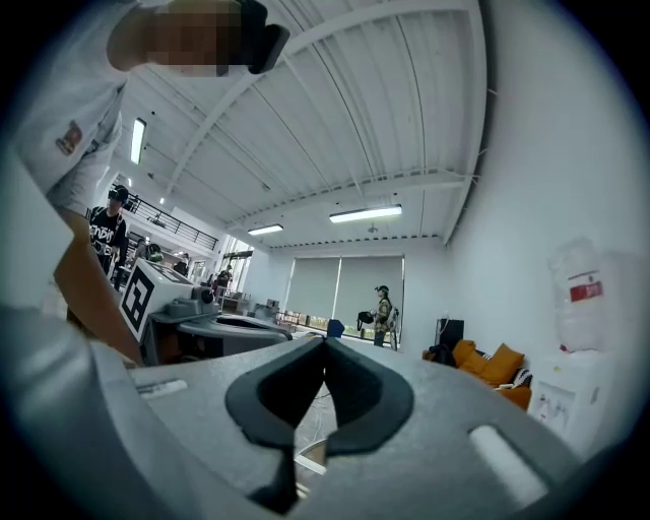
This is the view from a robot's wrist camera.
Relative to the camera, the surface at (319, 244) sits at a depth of 189.6 in.
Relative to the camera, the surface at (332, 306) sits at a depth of 162.9 in.
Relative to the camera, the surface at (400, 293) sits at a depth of 135.8 in.
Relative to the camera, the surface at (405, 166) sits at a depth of 70.5 in.
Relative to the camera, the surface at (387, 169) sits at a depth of 75.3 in.
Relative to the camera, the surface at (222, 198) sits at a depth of 116.8 in.
